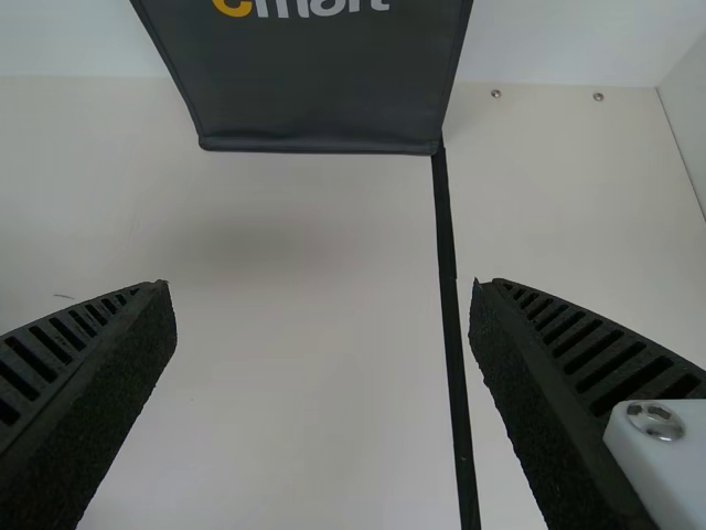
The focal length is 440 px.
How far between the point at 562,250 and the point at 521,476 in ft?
0.80

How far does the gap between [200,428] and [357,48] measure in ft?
1.28

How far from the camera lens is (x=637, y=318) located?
45.4 cm

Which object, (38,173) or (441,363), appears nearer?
(441,363)

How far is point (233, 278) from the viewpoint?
1.529 feet

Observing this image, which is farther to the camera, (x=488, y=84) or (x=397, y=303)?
(x=488, y=84)

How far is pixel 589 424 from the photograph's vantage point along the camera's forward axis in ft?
0.22

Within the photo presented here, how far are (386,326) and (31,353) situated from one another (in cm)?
38.1

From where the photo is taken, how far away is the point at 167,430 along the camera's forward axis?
0.40 meters

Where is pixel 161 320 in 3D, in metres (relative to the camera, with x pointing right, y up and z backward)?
(-0.047, -0.014, -0.107)

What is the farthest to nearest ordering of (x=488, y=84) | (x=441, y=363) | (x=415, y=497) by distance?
(x=488, y=84), (x=441, y=363), (x=415, y=497)

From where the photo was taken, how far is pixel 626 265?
479 mm

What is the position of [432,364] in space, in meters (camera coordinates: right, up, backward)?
(0.079, -0.100, -0.431)

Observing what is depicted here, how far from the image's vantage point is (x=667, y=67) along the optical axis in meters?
0.57

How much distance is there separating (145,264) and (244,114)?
0.660 feet

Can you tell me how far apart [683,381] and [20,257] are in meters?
0.58

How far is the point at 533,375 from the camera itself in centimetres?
8.0

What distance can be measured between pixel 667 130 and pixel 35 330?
69.7cm

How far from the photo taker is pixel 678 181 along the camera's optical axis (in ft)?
1.73

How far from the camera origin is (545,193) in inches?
20.36

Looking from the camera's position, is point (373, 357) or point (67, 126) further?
point (67, 126)

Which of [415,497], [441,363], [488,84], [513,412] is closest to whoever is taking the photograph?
[513,412]

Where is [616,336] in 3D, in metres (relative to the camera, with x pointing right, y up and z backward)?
(0.052, -0.014, -0.085)
